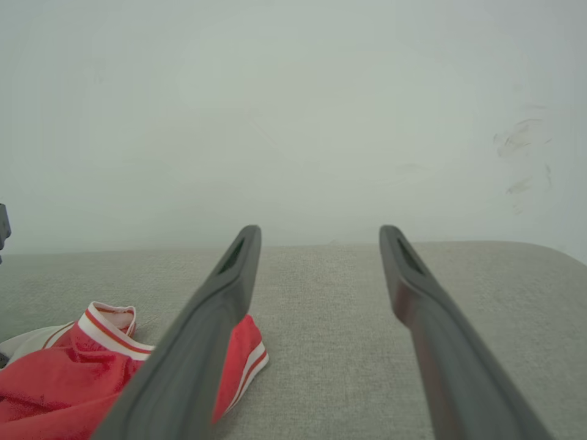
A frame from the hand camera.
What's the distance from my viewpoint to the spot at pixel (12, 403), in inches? The camera is 7.3 in from the spot at pixel (12, 403).
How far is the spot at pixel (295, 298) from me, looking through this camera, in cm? The spot at pixel (295, 298) sits about 31.6 cm away.
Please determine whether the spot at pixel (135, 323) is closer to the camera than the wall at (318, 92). yep
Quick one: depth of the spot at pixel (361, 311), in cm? It's 29.0 cm away.
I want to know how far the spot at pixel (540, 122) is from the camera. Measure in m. 0.482 m.
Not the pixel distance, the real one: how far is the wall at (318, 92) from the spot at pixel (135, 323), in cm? Somewhere around 43.0 cm.
